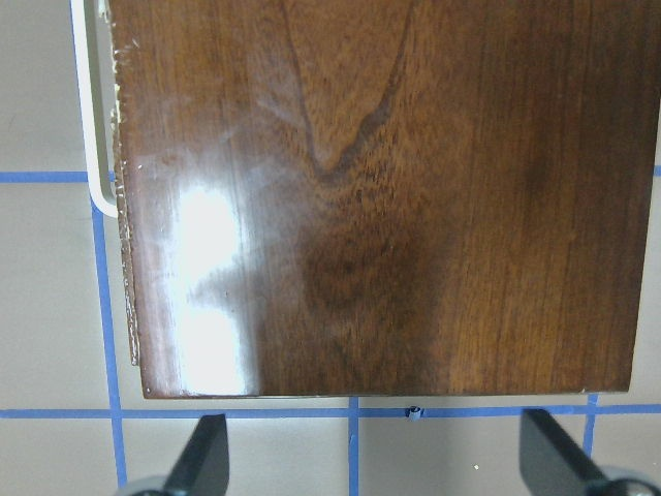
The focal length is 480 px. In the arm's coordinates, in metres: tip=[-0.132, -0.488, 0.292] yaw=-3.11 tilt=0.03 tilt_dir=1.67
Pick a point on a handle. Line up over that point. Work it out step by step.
Handle: at (99, 175)
Where the gripper would land: (358, 337)
Offset right in the image ≈ -0.151 m
Offset up in the image ≈ 0.087 m
Image right, in the arm's axes = (cos(yaw), sin(yaw)) = (cos(-3.11), sin(-3.11)) = (-1.000, -0.032)
Image up, in the arm's axes = (-sin(yaw), cos(yaw)) = (0.032, -1.000)
Move = offset right · image right + offset up · image up = -0.151 · (-1.000, -0.032) + 0.087 · (0.032, -1.000) = (0.154, -0.082) m
Target = tip + move = (-0.132, -0.488) + (0.154, -0.082) = (0.022, -0.570) m
Length of the move = √(0.154² + (-0.082)²) = 0.174 m
Lined up before moving (within 0.02 m)? 0.174 ≥ 0.02, so no
